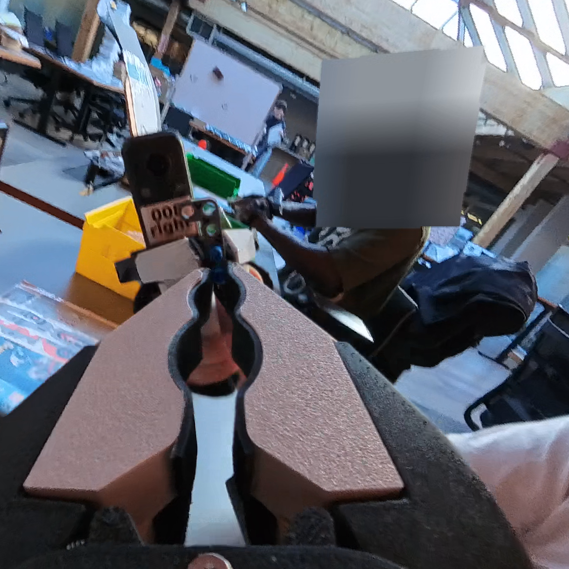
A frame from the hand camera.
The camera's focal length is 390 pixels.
Q1. What's the z-distance of point [75, 137] from the camera?
A: 7664 mm B: 4385 mm
A1. B

Q2. Which of the two, the person at [361, 257] or the small grey angled beam at [206, 223], is further from the camera?
A: the small grey angled beam B: the person
A2. B

Q3. I want to know how far the person at [361, 257] is from the blue leaflet at [2, 369].
A: 990 mm B: 1438 mm
A3. A

Q4. how far is the blue pin at [217, 256] from the grey table at [37, 247] in real life
A: 2891 mm B: 1326 mm C: 609 mm
A4. C

Q5. Is it the blue pin at [217, 256] or the yellow bin at [108, 237] that's farther from the camera?
A: the yellow bin B: the blue pin
A5. A

Q6. Camera-wise, the blue leaflet at [2, 369] or point [348, 374], which is closer?
A: point [348, 374] B: the blue leaflet at [2, 369]
A6. A

Q7. How far away does the grey table at [37, 247] sit from the point where this was shot?
A: 1072 mm B: 605 mm C: 342 mm
A7. B

